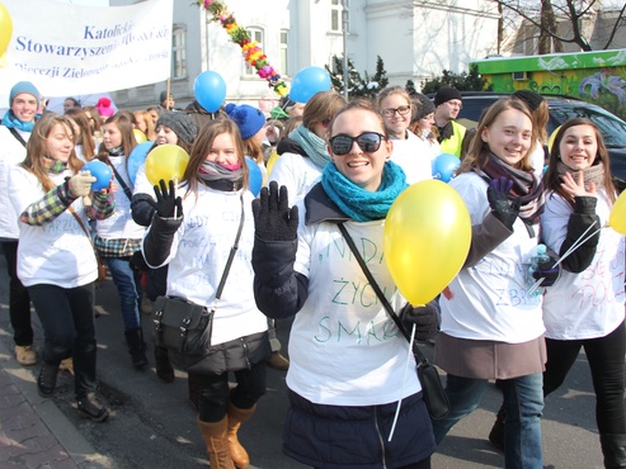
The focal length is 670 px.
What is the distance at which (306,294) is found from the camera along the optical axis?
2283 mm

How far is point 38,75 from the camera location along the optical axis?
643 cm

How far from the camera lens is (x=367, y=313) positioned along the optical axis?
231 centimetres

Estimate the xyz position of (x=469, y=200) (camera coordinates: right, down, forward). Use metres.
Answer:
(0.70, -0.15, 3.00)

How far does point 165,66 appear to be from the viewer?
7.41 metres

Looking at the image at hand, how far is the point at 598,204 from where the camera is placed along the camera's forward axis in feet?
10.8

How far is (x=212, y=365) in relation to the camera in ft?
10.4

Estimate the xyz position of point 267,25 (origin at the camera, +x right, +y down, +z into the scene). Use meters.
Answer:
(-1.92, -8.77, 27.95)

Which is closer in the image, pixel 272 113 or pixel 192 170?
pixel 192 170

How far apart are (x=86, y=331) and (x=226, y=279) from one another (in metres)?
1.45

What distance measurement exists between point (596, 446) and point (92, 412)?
2966 millimetres

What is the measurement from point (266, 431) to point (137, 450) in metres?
0.76

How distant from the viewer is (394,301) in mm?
2373

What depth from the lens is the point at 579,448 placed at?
3.74 metres

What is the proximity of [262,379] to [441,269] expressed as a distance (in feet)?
5.02

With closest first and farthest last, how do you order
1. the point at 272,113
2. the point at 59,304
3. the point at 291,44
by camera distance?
the point at 59,304 → the point at 272,113 → the point at 291,44

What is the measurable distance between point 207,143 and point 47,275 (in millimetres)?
1474

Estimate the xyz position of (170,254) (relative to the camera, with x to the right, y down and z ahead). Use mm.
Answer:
(-685, 95, 3199)

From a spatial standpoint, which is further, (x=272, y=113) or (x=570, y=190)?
(x=272, y=113)

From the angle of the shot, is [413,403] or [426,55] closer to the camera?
[413,403]

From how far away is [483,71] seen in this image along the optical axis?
18.9m

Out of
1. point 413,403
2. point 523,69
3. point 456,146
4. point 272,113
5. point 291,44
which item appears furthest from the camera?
point 291,44

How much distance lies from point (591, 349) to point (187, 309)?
1957 mm
